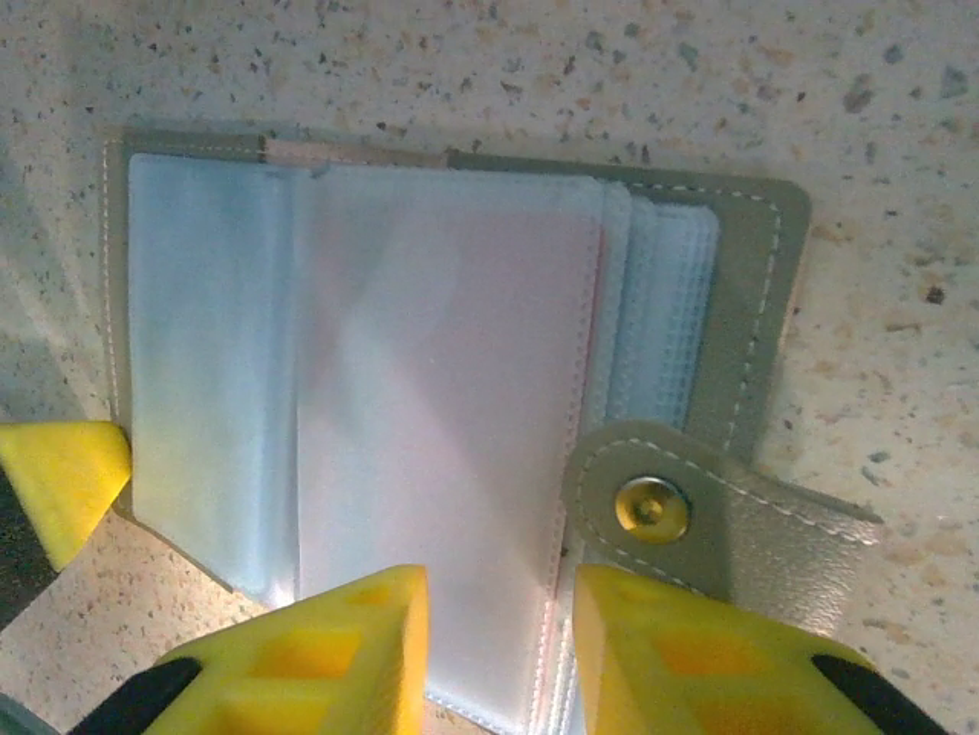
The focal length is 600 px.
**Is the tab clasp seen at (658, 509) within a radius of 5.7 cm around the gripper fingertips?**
yes

